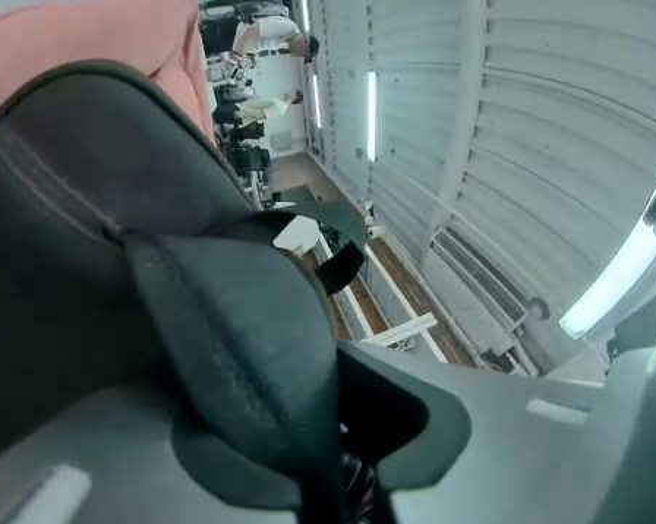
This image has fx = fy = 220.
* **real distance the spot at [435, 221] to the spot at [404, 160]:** 1.10 m
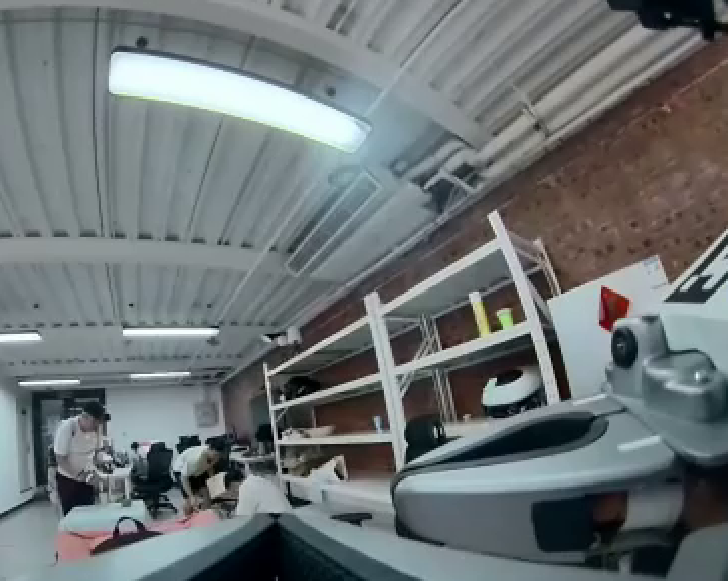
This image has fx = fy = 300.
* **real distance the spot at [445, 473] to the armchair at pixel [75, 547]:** 1.24 m
